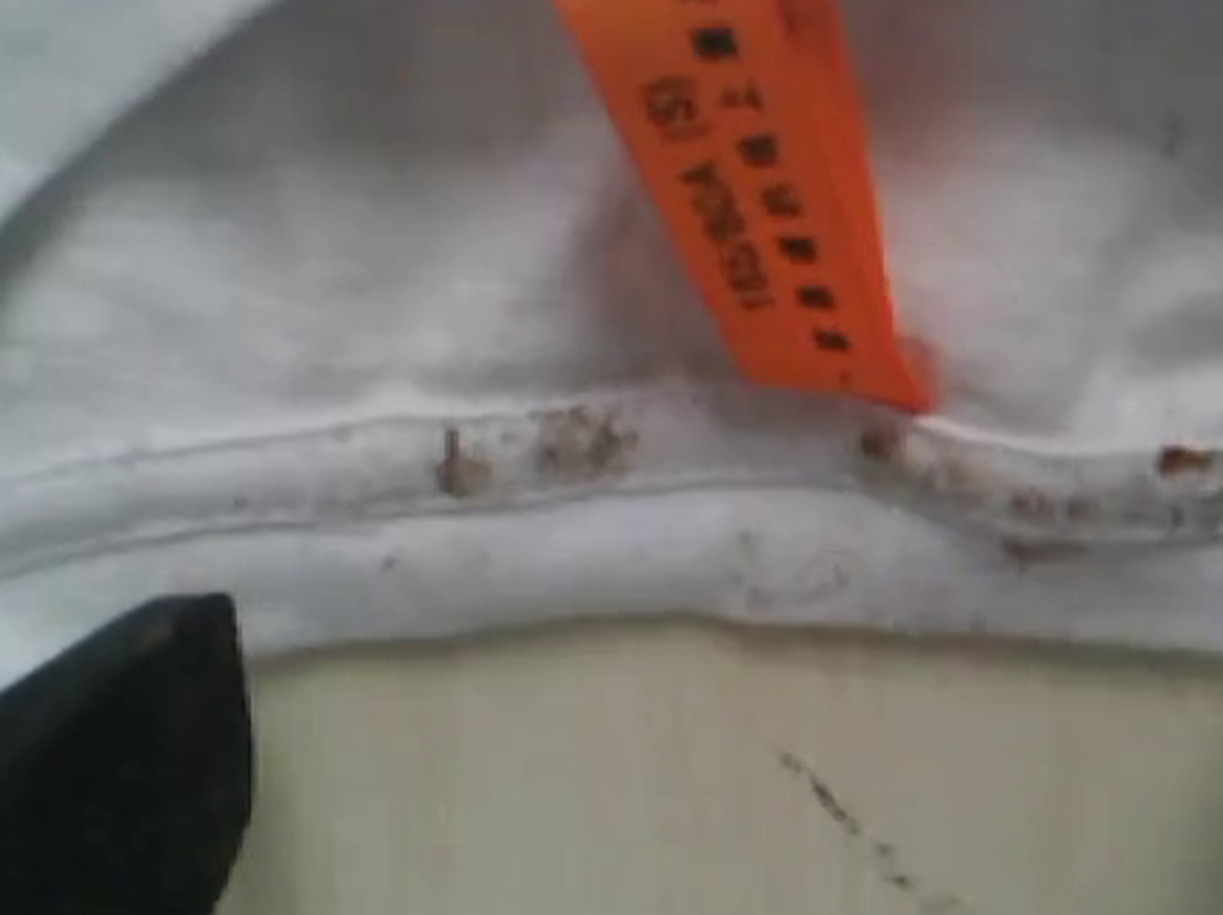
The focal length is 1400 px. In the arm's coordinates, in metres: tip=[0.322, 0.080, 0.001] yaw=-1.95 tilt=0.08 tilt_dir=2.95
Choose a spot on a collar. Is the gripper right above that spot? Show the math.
Collar: pixel (745, 500)
Going straight down, the gripper lands at: (811, 594)
Gap right in the image ~ -0.005 m
Gap up in the image ~ 0.011 m
Image right, in the arm's axes = (cos(yaw), sin(yaw)) = (cos(-1.95), sin(-1.95)) = (-0.370, -0.929)
Image up, in the arm's axes = (-sin(yaw), cos(yaw)) = (0.929, -0.370)
Move = gap right * image right + gap up * image up = -0.005 * (-0.370, -0.929) + 0.011 * (0.929, -0.370) = (0.012, 0.001) m
Target = tip + move = (0.322, 0.080) + (0.012, 0.001) = (0.334, 0.081) m
Length of the move = sqrt(0.012**2 + 0.001**2) = 0.012 m
Lined up (within 0.02 m)? 0.012 < 0.02, so yes
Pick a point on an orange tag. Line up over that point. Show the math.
Orange tag: pixel (745, 132)
Going straight down, the gripper lands at: (811, 594)
Gap right in the image ~ -0.006 m
Gap up in the image ~ 0.049 m
Image right, in the arm's axes = (cos(yaw), sin(yaw)) = (cos(-1.95), sin(-1.95)) = (-0.370, -0.929)
Image up, in the arm's axes = (-sin(yaw), cos(yaw)) = (0.929, -0.370)
Move = gap right * image right + gap up * image up = -0.006 * (-0.370, -0.929) + 0.049 * (0.929, -0.370) = (0.048, -0.013) m
Target = tip + move = (0.322, 0.080) + (0.048, -0.013) = (0.370, 0.067) m
Length of the move = sqrt(0.048**2 + (-0.013)**2) = 0.050 m
Lined up before the move (within 0.02 m)? 0.050 >= 0.02, so no
